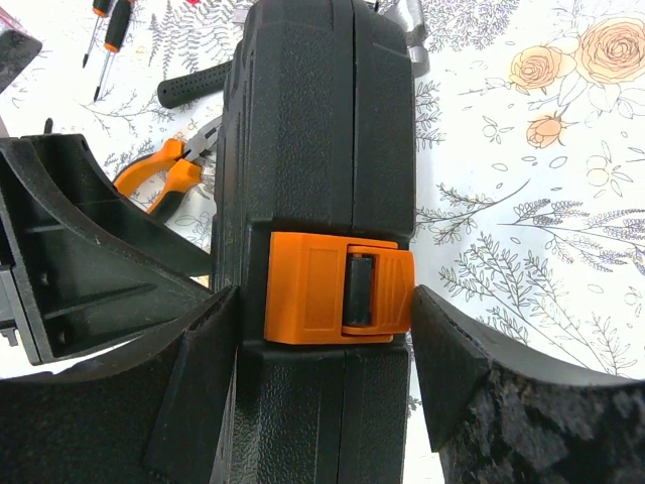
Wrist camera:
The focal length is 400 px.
> Plotting raw top-origin pixel (x, y) centers on a standard y-up chart, which point sits nearer the chart's bottom, the orange handle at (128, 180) or the flipped-out orange latch?
the orange handle
> Drawing a vertical divider line midway between the flipped-out orange latch and the orange handle, which side of it is the flipped-out orange latch on, right or left?
right
> Would choosing the flipped-out orange latch be an error if the request was for whichever of the flipped-out orange latch and the orange handle is further left in the image?
yes
